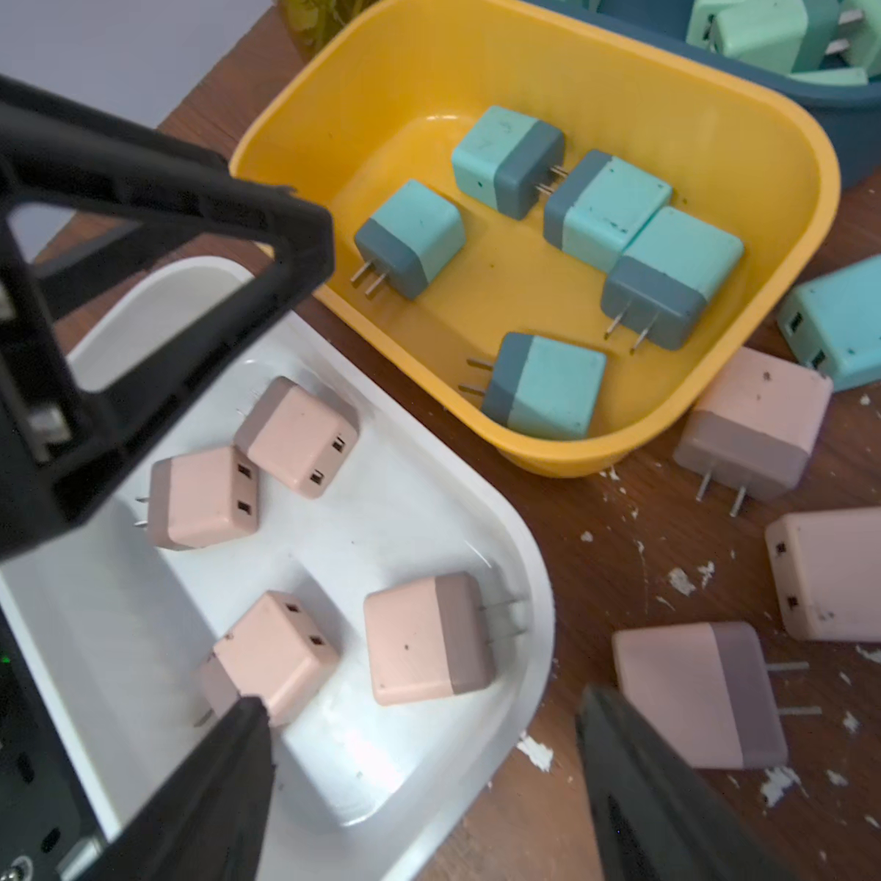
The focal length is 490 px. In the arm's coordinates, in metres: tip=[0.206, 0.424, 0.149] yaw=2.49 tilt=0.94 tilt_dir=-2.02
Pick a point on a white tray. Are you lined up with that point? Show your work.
White tray: pixel (120, 610)
Spot straight below the gripper: (487, 713)
Error right in the picture ~ -0.173 m
Error up in the picture ~ 0.038 m
Picture right, in the arm's axes = (cos(yaw), sin(yaw)) = (cos(2.49), sin(2.49)) = (-0.795, 0.606)
Picture up, in the arm's axes = (-sin(yaw), cos(yaw)) = (-0.606, -0.795)
Move = error right * picture right + error up * picture up = -0.173 * (-0.795, 0.606) + 0.038 * (-0.606, -0.795) = (0.115, -0.135) m
Goal = tip + move = (0.206, 0.424) + (0.115, -0.135) = (0.321, 0.289) m
Length of the move = sqrt(0.115**2 + (-0.135)**2) = 0.177 m
Lined up (within 0.02 m)? 0.177 >= 0.02, so no
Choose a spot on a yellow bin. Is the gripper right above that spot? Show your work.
Yellow bin: pixel (375, 111)
Spot straight below the gripper: (487, 713)
Error right in the picture ~ -0.044 m
Error up in the picture ~ 0.301 m
Picture right, in the arm's axes = (cos(yaw), sin(yaw)) = (cos(2.49), sin(2.49)) = (-0.795, 0.606)
Picture up, in the arm's axes = (-sin(yaw), cos(yaw)) = (-0.606, -0.795)
Move = error right * picture right + error up * picture up = -0.044 * (-0.795, 0.606) + 0.301 * (-0.606, -0.795) = (-0.147, -0.266) m
Goal = tip + move = (0.206, 0.424) + (-0.147, -0.266) = (0.059, 0.158) m
Length of the move = sqrt((-0.147)**2 + (-0.266)**2) = 0.304 m
Lined up (within 0.02 m)? 0.304 >= 0.02, so no
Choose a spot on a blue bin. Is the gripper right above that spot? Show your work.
Blue bin: pixel (865, 117)
Spot straight below the gripper: (487, 713)
Error right in the picture ~ 0.166 m
Error up in the picture ~ 0.197 m
Picture right, in the arm's axes = (cos(yaw), sin(yaw)) = (cos(2.49), sin(2.49)) = (-0.795, 0.606)
Picture up, in the arm's axes = (-sin(yaw), cos(yaw)) = (-0.606, -0.795)
Move = error right * picture right + error up * picture up = 0.166 * (-0.795, 0.606) + 0.197 * (-0.606, -0.795) = (-0.251, -0.056) m
Goal = tip + move = (0.206, 0.424) + (-0.251, -0.056) = (-0.045, 0.368) m
Length of the move = sqrt((-0.251)**2 + (-0.056)**2) = 0.257 m
Lined up (within 0.02 m)? 0.257 >= 0.02, so no
